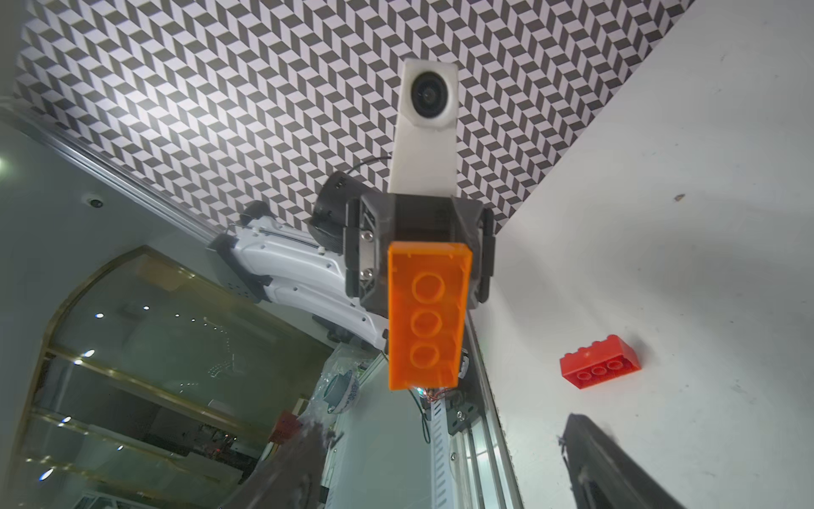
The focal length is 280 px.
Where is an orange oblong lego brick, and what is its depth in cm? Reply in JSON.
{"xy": [425, 317], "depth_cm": 11.7}
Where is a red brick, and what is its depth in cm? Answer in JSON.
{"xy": [600, 367], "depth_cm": 26.3}
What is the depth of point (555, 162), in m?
0.627
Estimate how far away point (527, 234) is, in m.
0.522
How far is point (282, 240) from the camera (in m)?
0.387
